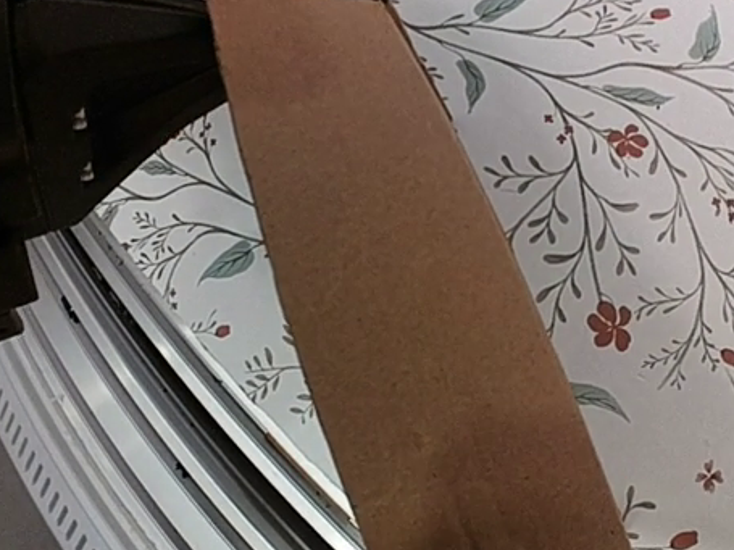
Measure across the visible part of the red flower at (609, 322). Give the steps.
Real size ≈ 1.6 cm
Edge pixels: (608, 345), (610, 303)
Apparent size = √((610 − 608)² + (345 − 303)²) = 42 px
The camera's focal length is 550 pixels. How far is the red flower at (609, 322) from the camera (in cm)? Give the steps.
Distance = focal length × real size / apparent size = 550 × 1.6 / 42 = 21.0 cm
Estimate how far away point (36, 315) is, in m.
0.30
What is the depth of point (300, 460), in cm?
22.9
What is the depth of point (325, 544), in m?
0.22
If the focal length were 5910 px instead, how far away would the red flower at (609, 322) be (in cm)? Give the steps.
Distance = focal length × real size / apparent size = 5910 × 1.6 / 42 = 225.1 cm
